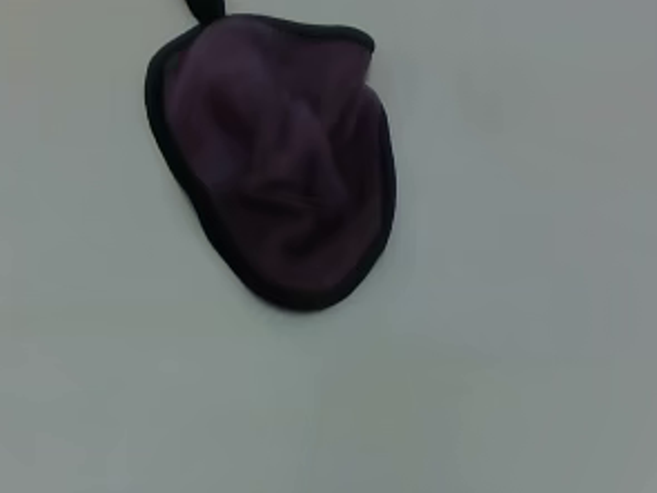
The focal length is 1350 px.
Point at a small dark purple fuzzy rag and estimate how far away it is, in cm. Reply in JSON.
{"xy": [266, 114], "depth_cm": 59.5}
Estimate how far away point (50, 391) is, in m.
0.55
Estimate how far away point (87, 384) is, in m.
0.55
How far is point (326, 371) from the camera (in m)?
0.56
